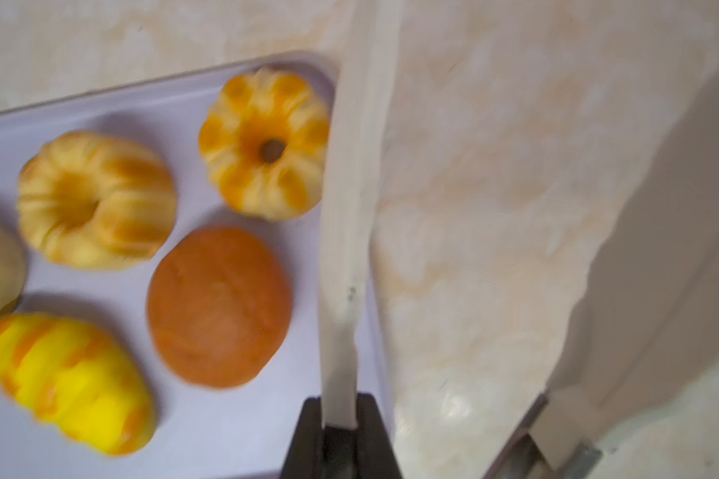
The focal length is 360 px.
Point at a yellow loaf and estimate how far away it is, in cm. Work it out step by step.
Location: (61, 367)
Edge pixels: (0, 317), (149, 440)
Span in pixels = sqrt((149 - 0)^2 + (440 - 317)^2) = 193 px
True span: about 12.3 cm
Depth = focal length * true span / span in pixels = 360 * 12.3 / 193 = 22.9 cm
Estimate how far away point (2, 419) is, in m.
0.258
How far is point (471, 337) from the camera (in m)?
0.243
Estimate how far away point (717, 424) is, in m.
0.230
